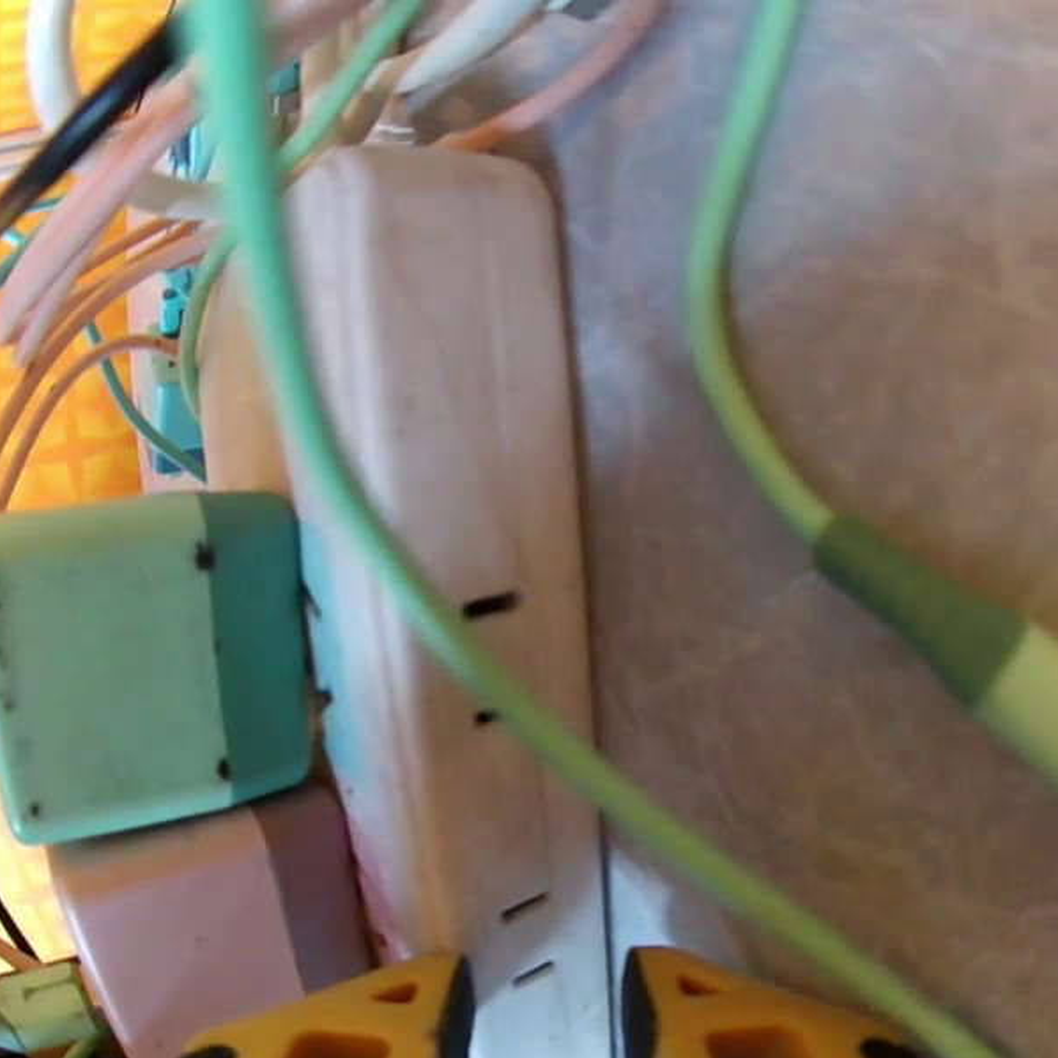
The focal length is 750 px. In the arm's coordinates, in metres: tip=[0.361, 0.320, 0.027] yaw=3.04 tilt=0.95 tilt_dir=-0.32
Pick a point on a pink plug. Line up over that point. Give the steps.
Pink plug: pixel (213, 956)
Spot straight below the gripper: (650, 900)
Error right in the picture ≈ -0.024 m
Error up in the picture ≈ -0.001 m
Picture right, in the arm's axes = (cos(yaw), sin(yaw)) = (cos(3.04), sin(3.04)) = (-0.995, 0.101)
Picture up, in the arm's axes = (-sin(yaw), cos(yaw)) = (-0.101, -0.995)
Move = error right * picture right + error up * picture up = -0.024 * (-0.995, 0.101) + (-0.001) * (-0.101, -0.995) = (0.024, -0.001) m
Target = tip + move = (0.361, 0.320) + (0.024, -0.001) = (0.385, 0.319) m
Length of the move = sqrt(0.024^2 + (-0.001)^2) = 0.024 m
Lined up before the move (within 0.02 m)? 0.024 >= 0.02, so no
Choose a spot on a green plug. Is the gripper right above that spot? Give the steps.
Green plug: pixel (133, 666)
Spot straight below the gripper: (650, 900)
Error right in the picture ≈ -0.028 m
Error up in the picture ≈ 0.041 m
Picture right, in the arm's axes = (cos(yaw), sin(yaw)) = (cos(3.04), sin(3.04)) = (-0.995, 0.101)
Picture up, in the arm's axes = (-sin(yaw), cos(yaw)) = (-0.101, -0.995)
Move = error right * picture right + error up * picture up = -0.028 * (-0.995, 0.101) + 0.041 * (-0.101, -0.995) = (0.024, -0.044) m
Target = tip + move = (0.361, 0.320) + (0.024, -0.044) = (0.385, 0.276) m
Length of the move = sqrt(0.024^2 + (-0.044)^2) = 0.050 m
Lined up (within 0.02 m)? 0.050 >= 0.02, so no
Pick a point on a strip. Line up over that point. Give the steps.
Strip: pixel (432, 441)
Spot straight below the gripper: (650, 900)
Error right in the picture ≈ -0.014 m
Error up in the picture ≈ 0.064 m
Picture right, in the arm's axes = (cos(yaw), sin(yaw)) = (cos(3.04), sin(3.04)) = (-0.995, 0.101)
Picture up, in the arm's axes = (-sin(yaw), cos(yaw)) = (-0.101, -0.995)
Move = error right * picture right + error up * picture up = -0.014 * (-0.995, 0.101) + 0.064 * (-0.101, -0.995) = (0.007, -0.065) m
Target = tip + move = (0.361, 0.320) + (0.007, -0.065) = (0.368, 0.255) m
Length of the move = sqrt(0.007^2 + (-0.065)^2) = 0.065 m
Lined up before the move (within 0.02 m)? 0.065 >= 0.02, so no
